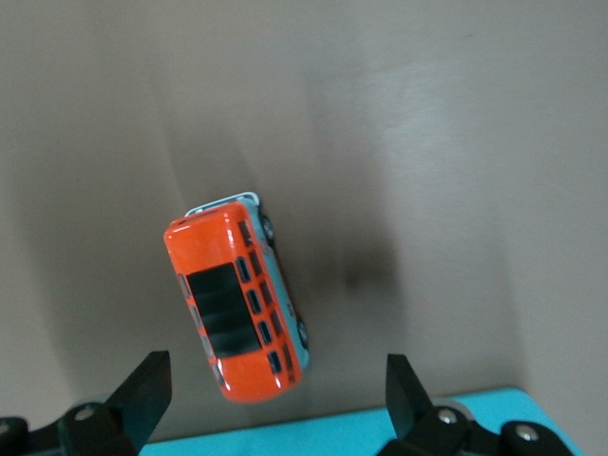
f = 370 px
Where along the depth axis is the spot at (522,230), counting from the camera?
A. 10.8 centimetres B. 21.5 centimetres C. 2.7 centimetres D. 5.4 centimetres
B.
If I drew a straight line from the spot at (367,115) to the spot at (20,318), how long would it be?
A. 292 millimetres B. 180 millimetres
A.
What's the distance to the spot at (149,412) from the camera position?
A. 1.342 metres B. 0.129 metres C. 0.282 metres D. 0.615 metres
B.
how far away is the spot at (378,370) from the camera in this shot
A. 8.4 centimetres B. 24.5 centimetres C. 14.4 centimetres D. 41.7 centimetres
B.
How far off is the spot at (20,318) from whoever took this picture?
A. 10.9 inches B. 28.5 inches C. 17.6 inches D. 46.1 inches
A.
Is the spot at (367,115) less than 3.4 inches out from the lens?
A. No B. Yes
A.
